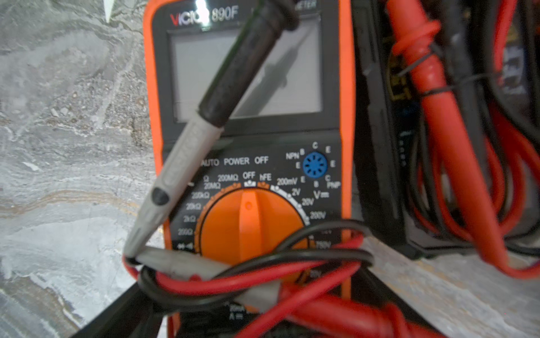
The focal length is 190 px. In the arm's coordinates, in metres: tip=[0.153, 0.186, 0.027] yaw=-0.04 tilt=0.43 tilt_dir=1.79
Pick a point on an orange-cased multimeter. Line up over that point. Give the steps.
Orange-cased multimeter: at (272, 180)
Going straight down, the gripper lands at: (264, 252)
Error right in the picture: about 0.007 m
Error up in the picture: about 0.047 m
Picture right, in the arm's axes = (cos(yaw), sin(yaw)) = (cos(-0.04), sin(-0.04)) = (0.999, -0.040)
Picture up, in the arm's axes = (-sin(yaw), cos(yaw)) = (0.040, 0.999)
Move = error right * picture right + error up * picture up = 0.007 * (0.999, -0.040) + 0.047 * (0.040, 0.999) = (0.009, 0.047) m
New position = tip + move = (0.153, 0.186) + (0.009, 0.047) = (0.162, 0.233) m
Distance to move = sqrt(0.009^2 + 0.047^2) = 0.048 m
Lined up before the move (within 0.02 m)? 0.048 >= 0.02, so no
